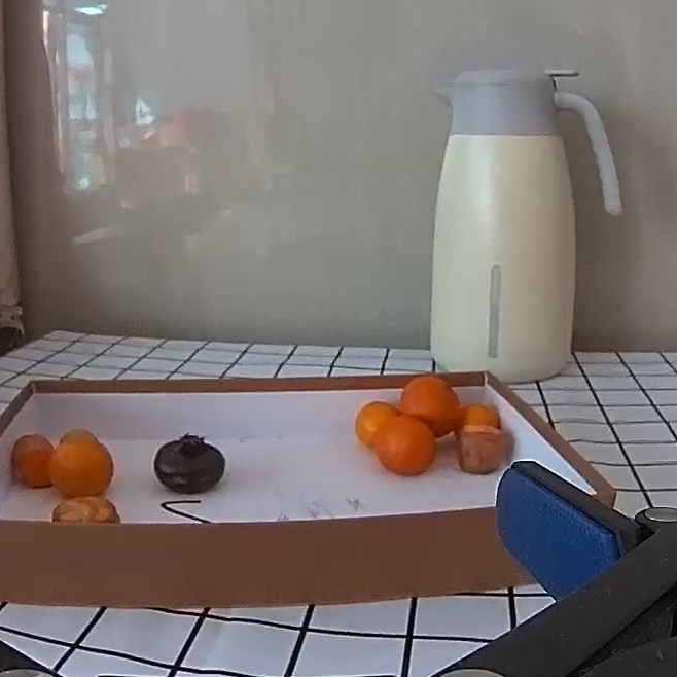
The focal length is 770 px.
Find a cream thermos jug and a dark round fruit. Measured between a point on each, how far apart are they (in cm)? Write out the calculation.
Cream thermos jug: pixel (502, 251), depth: about 63.9 cm
Dark round fruit: pixel (187, 464), depth: about 45.8 cm
Gap across the image: about 28.9 cm
Depth gap = 63.9 - 45.8 = 18.1 cm
Total distance = sqrt(gap across the image^2 + depth gap^2) = sqrt(28.9^2 + 18.1^2) = 34.1 cm
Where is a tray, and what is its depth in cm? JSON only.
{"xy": [290, 534], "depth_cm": 33.5}
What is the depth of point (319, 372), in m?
0.713
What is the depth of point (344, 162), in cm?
81.0
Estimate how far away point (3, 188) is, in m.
0.879
